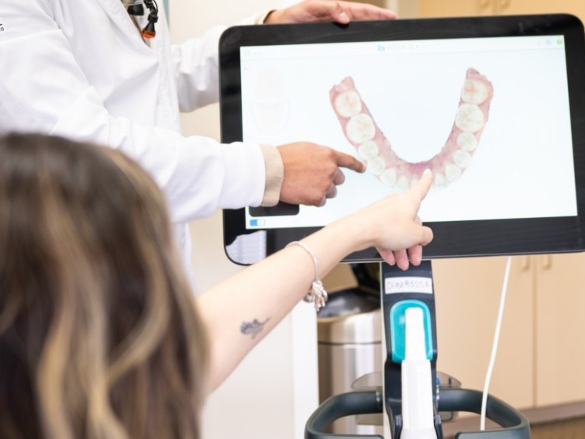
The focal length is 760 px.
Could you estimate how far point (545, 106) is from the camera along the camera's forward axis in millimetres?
1056

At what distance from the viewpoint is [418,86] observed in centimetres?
107

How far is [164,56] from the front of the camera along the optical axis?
4.28 feet

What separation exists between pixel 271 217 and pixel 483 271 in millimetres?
1833

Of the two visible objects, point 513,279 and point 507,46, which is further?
point 513,279

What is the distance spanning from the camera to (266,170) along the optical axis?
1.03m

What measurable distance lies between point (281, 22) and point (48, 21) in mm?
419

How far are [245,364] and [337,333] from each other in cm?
49

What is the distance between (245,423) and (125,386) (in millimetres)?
1168

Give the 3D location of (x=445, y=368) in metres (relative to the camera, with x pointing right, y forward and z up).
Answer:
(0.56, 2.76, -0.54)

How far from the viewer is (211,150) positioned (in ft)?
3.37

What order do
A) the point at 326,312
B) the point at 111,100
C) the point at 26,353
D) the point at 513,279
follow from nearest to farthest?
the point at 26,353 < the point at 111,100 < the point at 326,312 < the point at 513,279

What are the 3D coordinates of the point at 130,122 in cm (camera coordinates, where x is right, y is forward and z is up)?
(-22, 103, 13)

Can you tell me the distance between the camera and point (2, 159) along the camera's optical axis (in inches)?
20.6

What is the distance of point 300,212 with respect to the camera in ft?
3.50

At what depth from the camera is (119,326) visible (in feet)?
1.74

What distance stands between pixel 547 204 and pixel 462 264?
1711mm

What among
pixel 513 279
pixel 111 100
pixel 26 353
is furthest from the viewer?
pixel 513 279

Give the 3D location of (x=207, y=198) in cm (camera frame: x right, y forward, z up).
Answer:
(-12, 103, 3)

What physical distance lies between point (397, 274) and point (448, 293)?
1.75 meters

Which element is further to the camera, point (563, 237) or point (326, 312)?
point (326, 312)

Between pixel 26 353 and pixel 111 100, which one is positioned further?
pixel 111 100

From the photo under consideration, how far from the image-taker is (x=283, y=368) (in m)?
1.62
